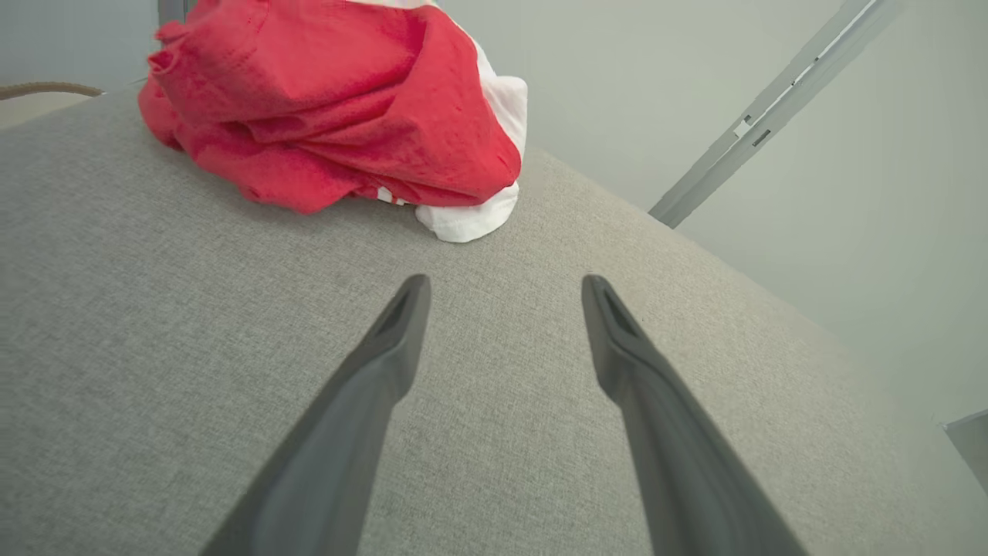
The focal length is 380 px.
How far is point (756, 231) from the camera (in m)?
0.791
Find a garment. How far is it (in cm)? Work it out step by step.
Pixel: (340, 109)
Endpoints: (148, 63), (525, 138)
Span in pixels = sqrt((525 - 148)^2 + (138 - 63)^2) = 384 px
Actual span ≈ 18.9 cm
Depth = focal length * actual span / span in pixels = 380 * 18.9 / 384 = 18.7 cm
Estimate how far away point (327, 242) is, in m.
0.223
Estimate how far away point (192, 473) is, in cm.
14.2
